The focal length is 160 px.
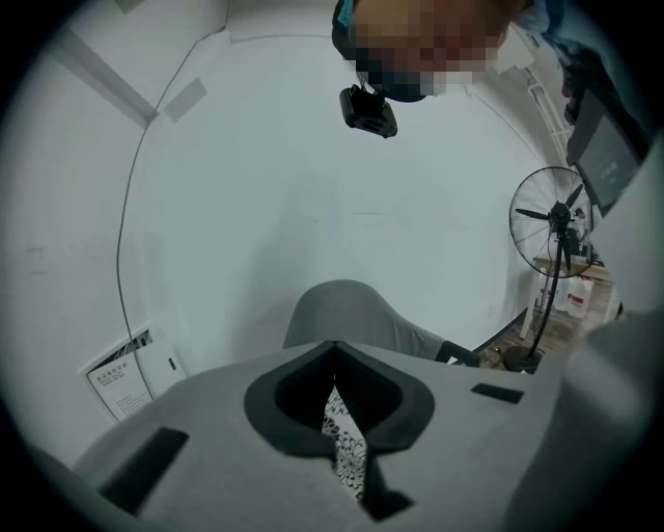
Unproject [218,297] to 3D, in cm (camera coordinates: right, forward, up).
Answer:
(-45.1, 53.1, -12.9)

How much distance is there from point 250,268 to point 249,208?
0.740 feet

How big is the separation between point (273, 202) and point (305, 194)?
0.407 feet

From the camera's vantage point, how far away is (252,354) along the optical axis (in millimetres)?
579

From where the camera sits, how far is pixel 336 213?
0.596 m

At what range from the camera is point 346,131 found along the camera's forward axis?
0.558 metres

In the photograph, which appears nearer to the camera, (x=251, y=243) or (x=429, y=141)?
(x=251, y=243)

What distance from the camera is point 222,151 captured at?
18.39 inches

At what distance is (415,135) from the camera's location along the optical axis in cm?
62.4

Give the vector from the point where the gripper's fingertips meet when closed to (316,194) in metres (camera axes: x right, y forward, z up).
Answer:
(-0.070, 0.461, 0.324)

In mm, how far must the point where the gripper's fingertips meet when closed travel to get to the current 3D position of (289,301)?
523

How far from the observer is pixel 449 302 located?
0.787 metres

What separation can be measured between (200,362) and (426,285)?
1166 millimetres

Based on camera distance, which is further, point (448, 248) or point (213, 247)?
point (448, 248)

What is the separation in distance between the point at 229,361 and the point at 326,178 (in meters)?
0.884

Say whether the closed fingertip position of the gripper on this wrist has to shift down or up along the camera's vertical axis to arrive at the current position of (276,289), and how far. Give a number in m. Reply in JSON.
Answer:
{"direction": "down", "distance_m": 0.040}

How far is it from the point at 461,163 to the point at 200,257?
4.747 feet

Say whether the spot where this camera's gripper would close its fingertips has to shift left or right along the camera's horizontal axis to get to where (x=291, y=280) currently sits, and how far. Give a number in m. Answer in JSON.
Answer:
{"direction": "left", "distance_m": 0.169}

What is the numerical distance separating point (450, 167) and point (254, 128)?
102.0 cm

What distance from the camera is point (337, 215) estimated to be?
1.962ft

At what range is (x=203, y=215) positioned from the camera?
486 mm

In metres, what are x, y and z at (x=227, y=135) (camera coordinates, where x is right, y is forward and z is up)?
(-0.432, 0.460, 0.531)

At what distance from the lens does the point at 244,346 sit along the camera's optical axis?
0.572 metres

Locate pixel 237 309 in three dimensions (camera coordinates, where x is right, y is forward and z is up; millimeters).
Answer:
(-379, 552, -175)

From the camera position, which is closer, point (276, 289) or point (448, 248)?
point (276, 289)
